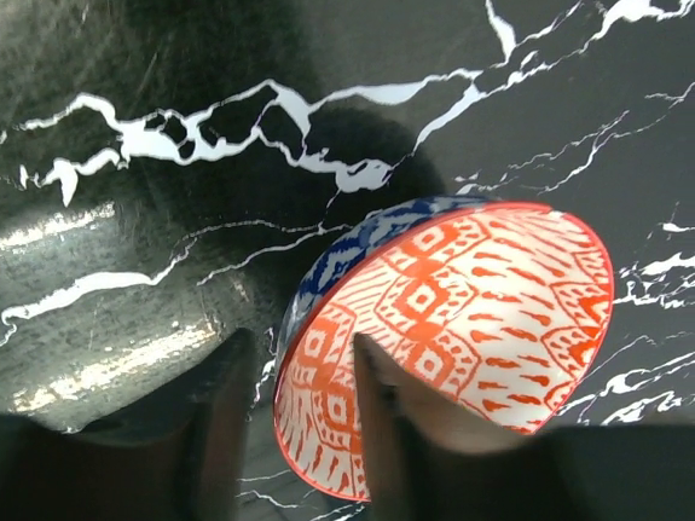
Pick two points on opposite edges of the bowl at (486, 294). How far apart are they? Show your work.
Real span ≈ 11.2 cm
Edges: (274, 395), (609, 261)
Apparent span = sqrt((609 - 274)^2 + (395 - 261)^2) = 361 px
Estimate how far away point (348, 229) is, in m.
0.176
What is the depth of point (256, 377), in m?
0.200
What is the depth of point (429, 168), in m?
0.173
